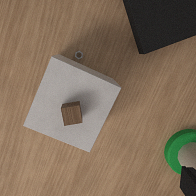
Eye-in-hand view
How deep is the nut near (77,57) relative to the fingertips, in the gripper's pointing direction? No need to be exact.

About 11 in.

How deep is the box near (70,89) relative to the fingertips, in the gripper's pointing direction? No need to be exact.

About 8 in.

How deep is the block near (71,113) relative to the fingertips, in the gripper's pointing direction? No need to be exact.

About 7 in.

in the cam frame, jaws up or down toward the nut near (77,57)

Up.

